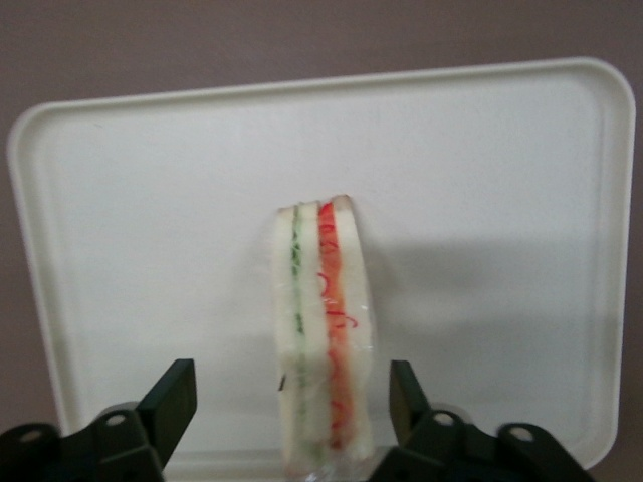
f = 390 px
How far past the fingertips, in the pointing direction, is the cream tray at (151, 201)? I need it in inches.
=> 3.9in.
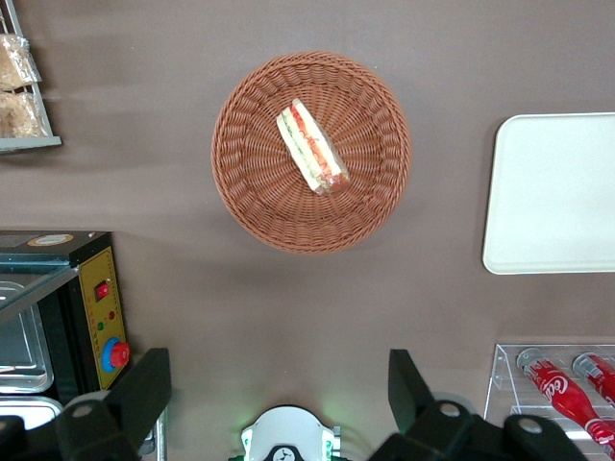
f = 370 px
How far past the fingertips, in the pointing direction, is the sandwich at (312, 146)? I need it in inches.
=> 14.0in.
